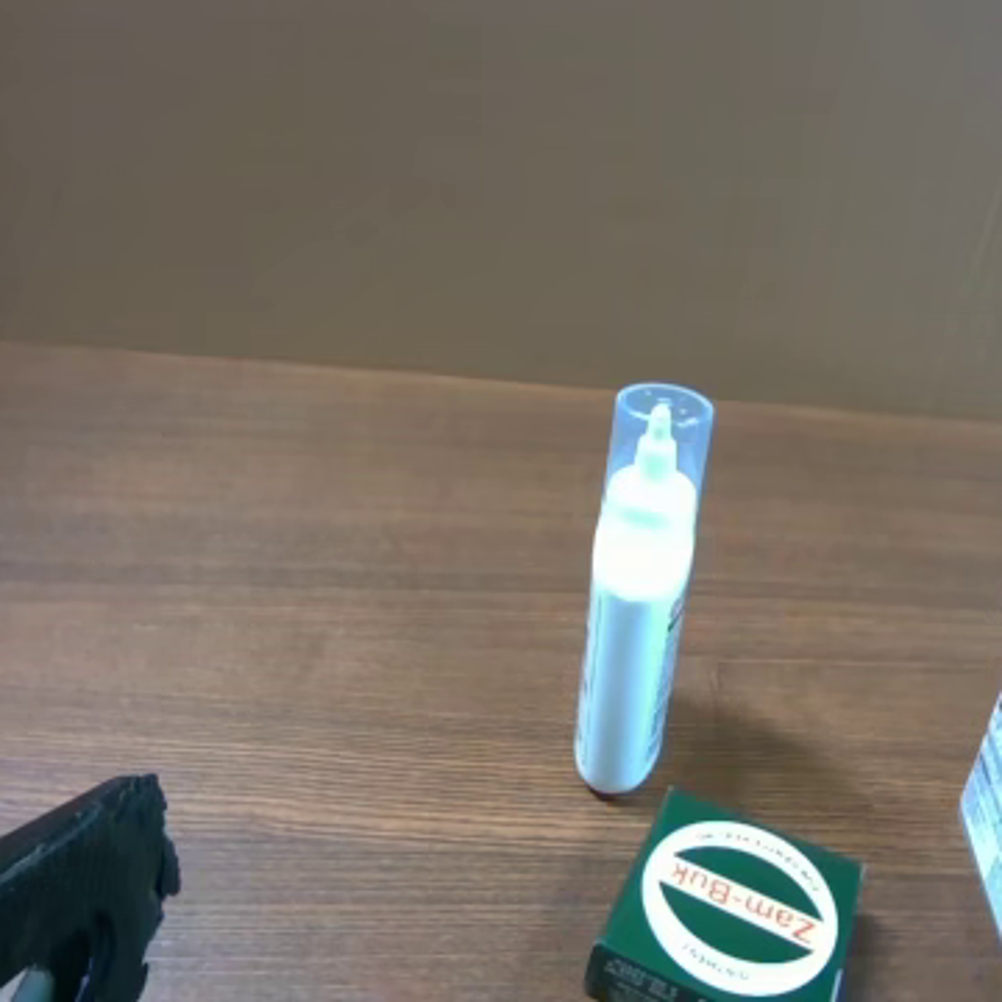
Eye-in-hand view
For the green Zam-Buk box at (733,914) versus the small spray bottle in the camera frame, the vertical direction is down.
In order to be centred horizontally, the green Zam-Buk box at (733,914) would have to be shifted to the left.
